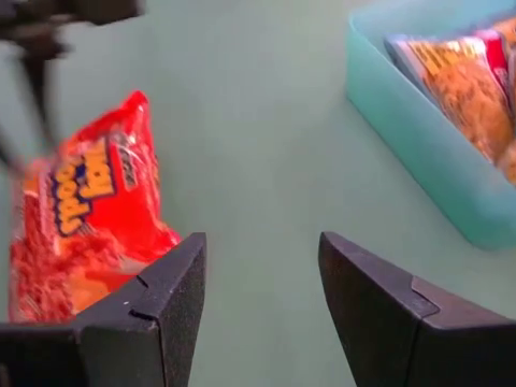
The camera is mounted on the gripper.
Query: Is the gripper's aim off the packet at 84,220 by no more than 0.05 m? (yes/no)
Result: No.
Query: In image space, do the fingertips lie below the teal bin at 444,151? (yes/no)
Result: Yes.
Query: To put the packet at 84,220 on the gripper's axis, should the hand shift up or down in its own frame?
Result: In the end effector's frame, pointing straight at the packet at 84,220 requires the gripper to move down.
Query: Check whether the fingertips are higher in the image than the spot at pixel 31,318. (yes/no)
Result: Yes.
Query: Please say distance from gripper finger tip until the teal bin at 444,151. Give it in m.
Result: The teal bin at 444,151 lies roughly 0.156 m from the fingertips.
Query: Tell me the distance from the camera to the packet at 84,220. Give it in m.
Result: As far as I can tell, the packet at 84,220 is 0.205 m from the camera.
